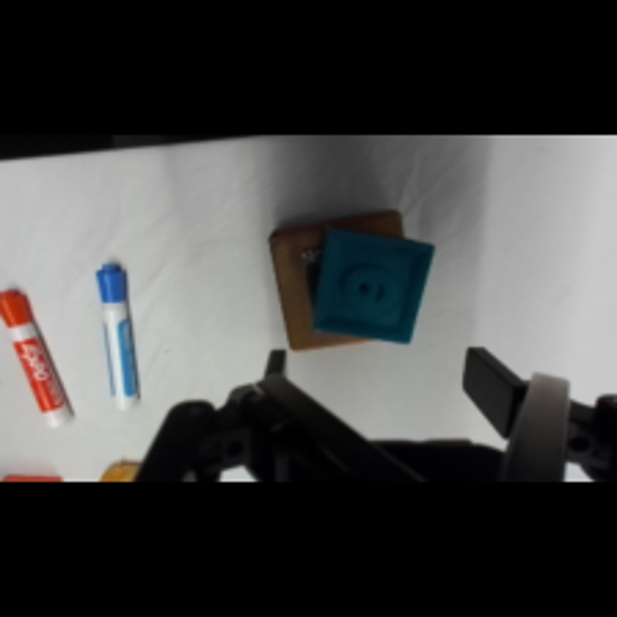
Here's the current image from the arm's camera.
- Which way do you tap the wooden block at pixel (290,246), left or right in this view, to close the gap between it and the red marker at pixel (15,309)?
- Left
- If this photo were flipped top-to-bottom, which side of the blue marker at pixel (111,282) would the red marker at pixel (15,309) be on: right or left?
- Left
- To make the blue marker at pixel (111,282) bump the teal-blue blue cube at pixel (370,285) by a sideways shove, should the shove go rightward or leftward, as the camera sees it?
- Rightward
